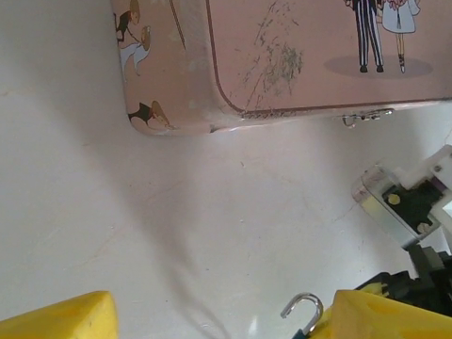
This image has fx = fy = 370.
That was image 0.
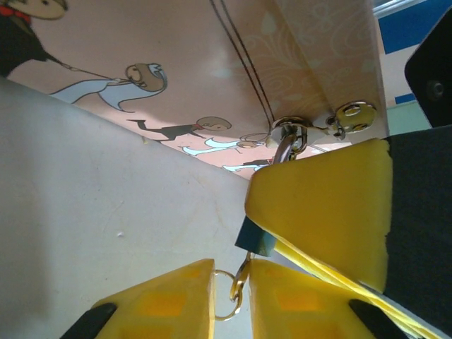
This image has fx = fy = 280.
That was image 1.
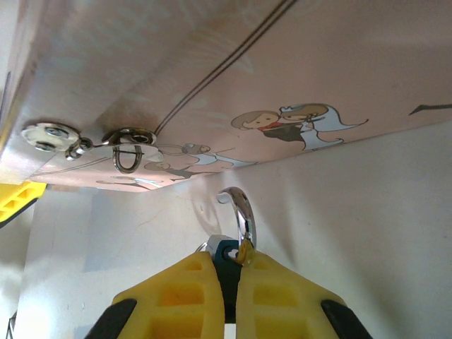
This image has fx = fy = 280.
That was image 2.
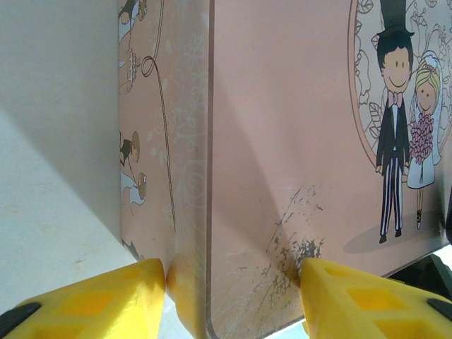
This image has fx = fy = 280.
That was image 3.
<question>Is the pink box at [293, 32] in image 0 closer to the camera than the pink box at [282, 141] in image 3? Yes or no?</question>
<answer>No</answer>
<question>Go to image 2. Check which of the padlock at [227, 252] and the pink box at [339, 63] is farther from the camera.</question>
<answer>The padlock</answer>
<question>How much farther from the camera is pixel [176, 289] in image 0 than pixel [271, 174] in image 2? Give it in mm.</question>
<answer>109 millimetres</answer>
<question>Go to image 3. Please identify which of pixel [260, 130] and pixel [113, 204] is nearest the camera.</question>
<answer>Pixel [260, 130]</answer>
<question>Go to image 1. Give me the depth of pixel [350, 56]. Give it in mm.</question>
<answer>63 millimetres</answer>
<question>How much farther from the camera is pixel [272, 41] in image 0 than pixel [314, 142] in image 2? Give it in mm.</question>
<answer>64 millimetres</answer>
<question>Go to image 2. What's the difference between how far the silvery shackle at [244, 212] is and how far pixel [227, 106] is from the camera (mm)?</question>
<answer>28 millimetres</answer>
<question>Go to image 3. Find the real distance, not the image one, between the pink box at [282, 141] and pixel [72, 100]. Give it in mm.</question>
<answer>99 millimetres</answer>
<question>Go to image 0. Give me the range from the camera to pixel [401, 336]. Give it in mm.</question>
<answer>68 millimetres</answer>
